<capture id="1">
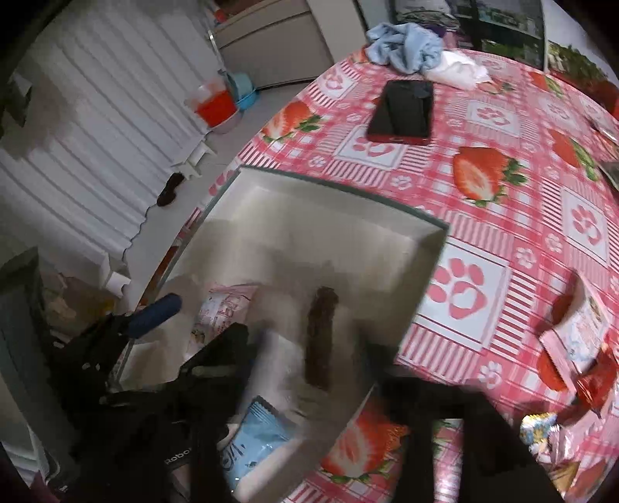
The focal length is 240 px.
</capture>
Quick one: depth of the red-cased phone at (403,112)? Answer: Approx. 22.9 centimeters
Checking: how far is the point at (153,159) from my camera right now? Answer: Approx. 143.4 centimeters
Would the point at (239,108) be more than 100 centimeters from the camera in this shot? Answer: Yes
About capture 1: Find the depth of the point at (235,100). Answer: Approx. 161.8 centimeters
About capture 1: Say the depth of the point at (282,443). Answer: Approx. 13.1 centimeters
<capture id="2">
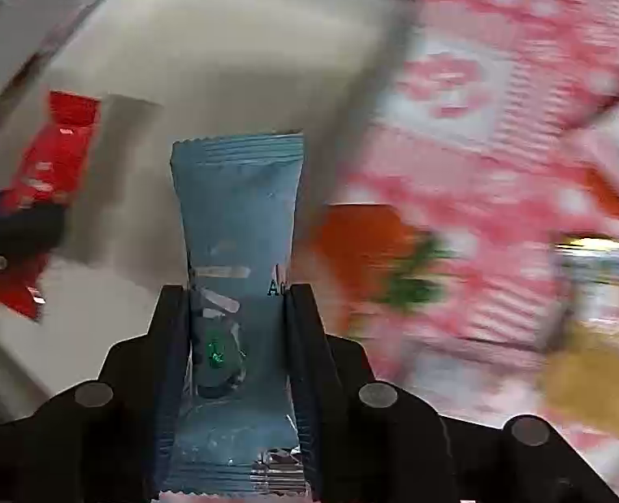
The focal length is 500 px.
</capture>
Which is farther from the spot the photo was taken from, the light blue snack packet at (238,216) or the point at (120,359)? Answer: The light blue snack packet at (238,216)
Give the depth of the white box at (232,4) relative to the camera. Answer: Approx. 30.4 centimeters
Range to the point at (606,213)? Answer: Approx. 21.3 centimeters
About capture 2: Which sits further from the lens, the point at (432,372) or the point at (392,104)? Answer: The point at (392,104)
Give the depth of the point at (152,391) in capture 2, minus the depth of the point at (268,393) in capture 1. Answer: -7.5 centimeters
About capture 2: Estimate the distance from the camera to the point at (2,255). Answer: Approx. 14.4 centimeters
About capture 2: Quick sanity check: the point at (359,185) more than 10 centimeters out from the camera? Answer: Yes
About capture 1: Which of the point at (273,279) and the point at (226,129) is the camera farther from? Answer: The point at (226,129)
